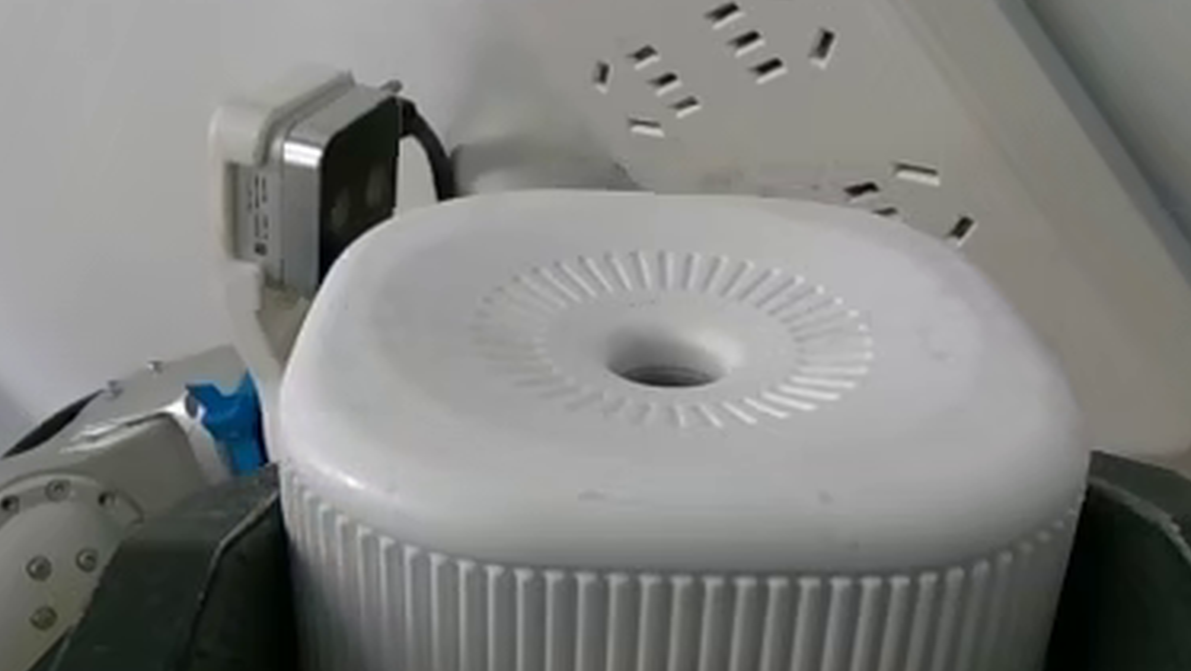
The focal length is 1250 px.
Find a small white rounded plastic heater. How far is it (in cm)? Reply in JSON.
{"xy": [684, 496], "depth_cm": 7.3}
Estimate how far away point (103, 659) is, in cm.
6.9
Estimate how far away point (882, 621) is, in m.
0.073
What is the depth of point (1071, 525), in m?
0.080
